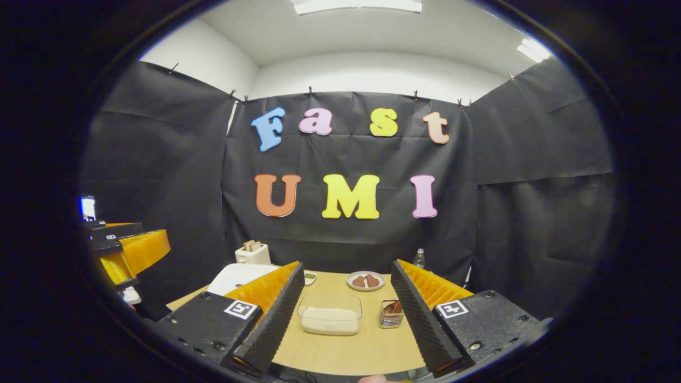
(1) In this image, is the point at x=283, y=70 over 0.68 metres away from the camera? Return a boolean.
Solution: True
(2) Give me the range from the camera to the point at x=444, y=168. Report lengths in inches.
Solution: Close to 43.2 inches.
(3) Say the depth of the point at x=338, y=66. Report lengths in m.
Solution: That's 1.586 metres.
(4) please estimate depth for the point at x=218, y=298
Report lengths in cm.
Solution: It's about 6.3 centimetres away.
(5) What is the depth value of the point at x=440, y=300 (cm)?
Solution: It's 7.4 centimetres away.
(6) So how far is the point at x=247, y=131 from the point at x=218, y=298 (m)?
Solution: Straight line: 1.296 metres.
